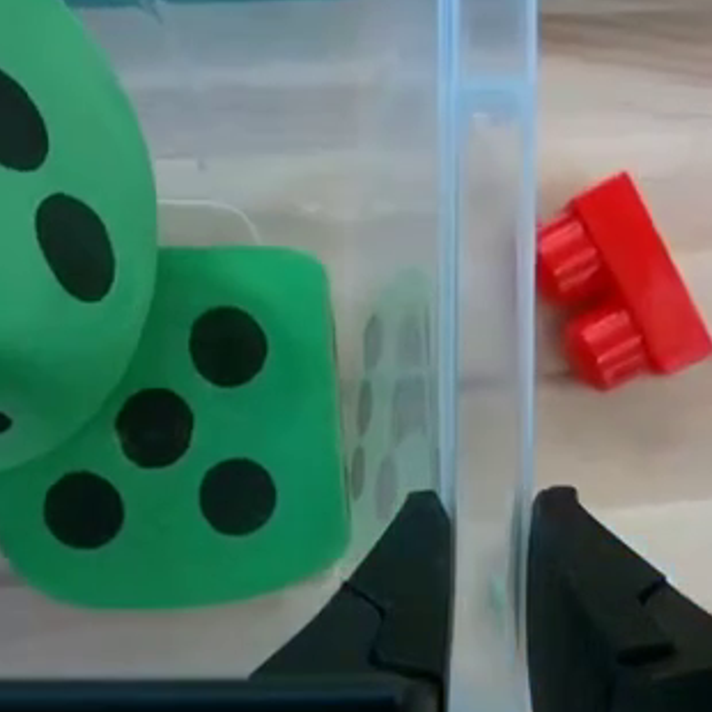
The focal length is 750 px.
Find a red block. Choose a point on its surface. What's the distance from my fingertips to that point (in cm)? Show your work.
Where the fingertips would meet: at (470, 520), depth ≈ 11.0 cm
Red block: at (607, 269), depth ≈ 22.9 cm
Forward = object depth − fingertip depth = 22.9 − 11.0 = 11.9 cm
Right of the fingertips ≈ 5.3 cm
Down from the fingertips ≈ -5.6 cm
Distance = √(forward² + right² + down²) = √(11.9² + 5.3² + (-5.6)²) = 14.2 cm
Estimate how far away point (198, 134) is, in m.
0.247
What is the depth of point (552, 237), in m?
0.234
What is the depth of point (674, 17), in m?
0.264
